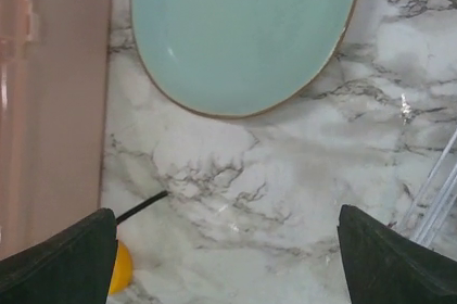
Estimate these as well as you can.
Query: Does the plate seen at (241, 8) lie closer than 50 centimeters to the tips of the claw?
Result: Yes
